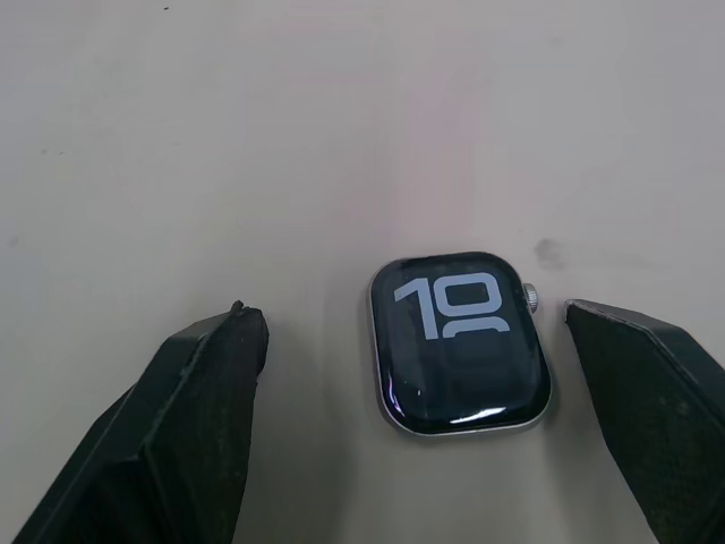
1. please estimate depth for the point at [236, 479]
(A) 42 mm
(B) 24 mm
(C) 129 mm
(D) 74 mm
D
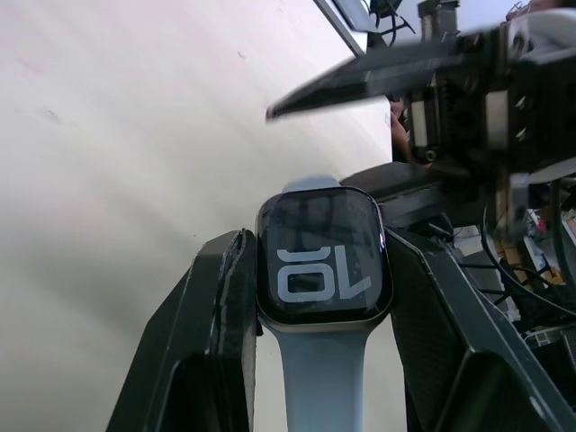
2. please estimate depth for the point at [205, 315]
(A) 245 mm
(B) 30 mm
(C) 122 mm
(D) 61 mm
D
